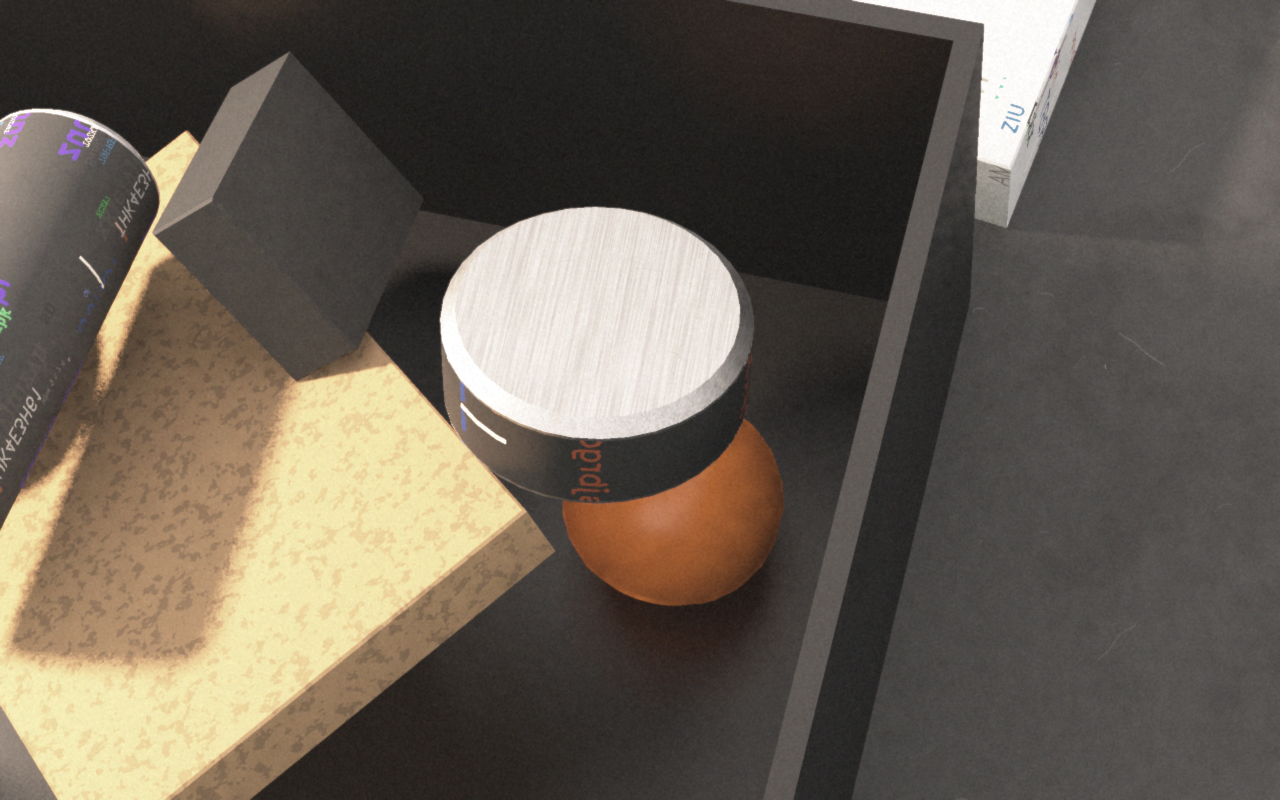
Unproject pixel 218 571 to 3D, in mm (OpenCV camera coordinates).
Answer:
(-116, 47, 786)

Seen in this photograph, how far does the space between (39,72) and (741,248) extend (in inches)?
9.51

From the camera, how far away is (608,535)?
0.855 m

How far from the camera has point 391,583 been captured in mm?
759

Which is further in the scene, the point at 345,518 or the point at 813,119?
the point at 813,119

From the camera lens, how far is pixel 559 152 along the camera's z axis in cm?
90.6

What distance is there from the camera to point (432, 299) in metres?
0.955

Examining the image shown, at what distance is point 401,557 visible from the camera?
0.763 meters

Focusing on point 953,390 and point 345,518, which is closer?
point 345,518

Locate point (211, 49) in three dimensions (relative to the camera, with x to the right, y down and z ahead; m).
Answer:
(-0.136, -0.111, 0.904)

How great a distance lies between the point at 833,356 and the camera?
0.934 m

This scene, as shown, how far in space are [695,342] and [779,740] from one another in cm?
11.6

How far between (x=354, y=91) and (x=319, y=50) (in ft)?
0.076

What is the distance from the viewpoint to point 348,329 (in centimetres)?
80.6

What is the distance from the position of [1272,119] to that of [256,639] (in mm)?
405

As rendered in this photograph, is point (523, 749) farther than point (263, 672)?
Yes

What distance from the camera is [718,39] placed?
0.819 metres
